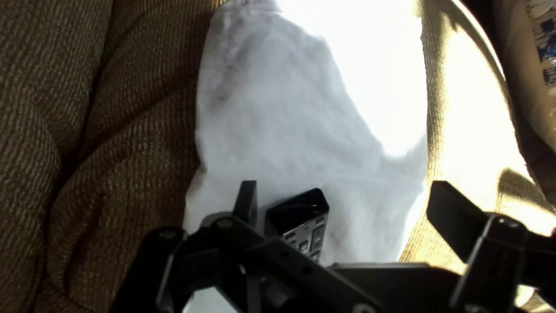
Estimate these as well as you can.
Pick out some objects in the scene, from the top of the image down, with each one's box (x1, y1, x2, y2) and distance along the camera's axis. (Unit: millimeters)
1. white cloth: [184, 0, 428, 265], 217 mm
2. black remote control: [264, 189, 329, 263], 194 mm

